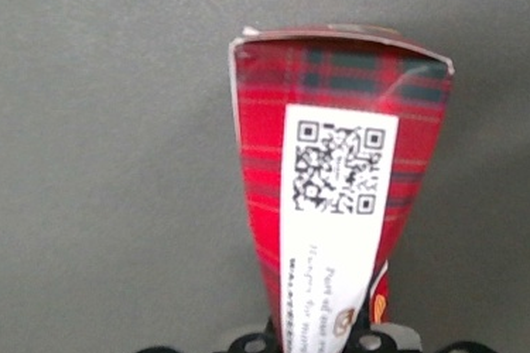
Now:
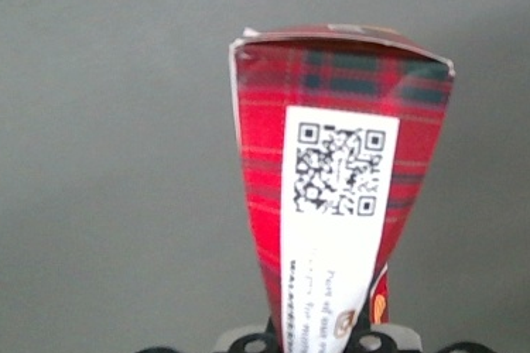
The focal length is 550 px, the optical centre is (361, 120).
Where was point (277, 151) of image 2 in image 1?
moved
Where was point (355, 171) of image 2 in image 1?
moved
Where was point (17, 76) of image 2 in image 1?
out of view
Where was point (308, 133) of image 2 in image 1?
moved
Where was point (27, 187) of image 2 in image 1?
out of view
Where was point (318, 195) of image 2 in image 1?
moved
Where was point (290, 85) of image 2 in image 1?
moved
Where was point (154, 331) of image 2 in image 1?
out of view
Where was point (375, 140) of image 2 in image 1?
moved
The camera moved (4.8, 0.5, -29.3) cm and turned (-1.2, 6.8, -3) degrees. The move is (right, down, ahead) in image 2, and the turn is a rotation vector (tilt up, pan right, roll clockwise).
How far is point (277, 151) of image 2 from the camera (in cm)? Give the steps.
Match in image 1: it moved, so can't triangulate
Depth by eye: about 8.9 cm
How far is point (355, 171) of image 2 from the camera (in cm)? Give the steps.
Match in image 1: it moved, so can't triangulate
Depth by eye: about 8.9 cm
